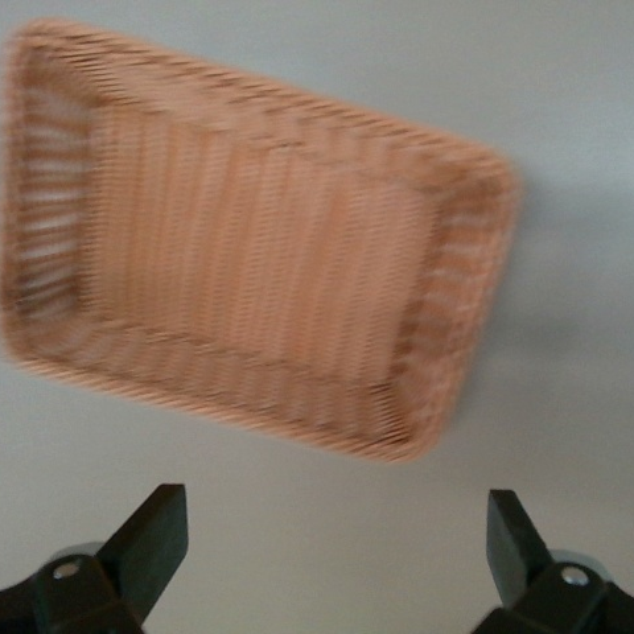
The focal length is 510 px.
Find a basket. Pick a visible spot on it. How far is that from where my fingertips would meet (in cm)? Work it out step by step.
Where the fingertips would meet: at (337, 516), depth ≈ 16.4 cm
Basket: at (62, 330), depth ≈ 40.6 cm
Forward = object depth - fingertip depth = 40.6 - 16.4 = 24.2 cm
Right of the fingertips ≈ -23.5 cm
Down from the fingertips ≈ -5.6 cm
Total distance = √(forward² + right² + down²) = √(24.2² + (-23.5)² + (-5.6)²) = 34.2 cm
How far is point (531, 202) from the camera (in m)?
0.41
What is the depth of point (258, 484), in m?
0.48
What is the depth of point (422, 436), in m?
0.40
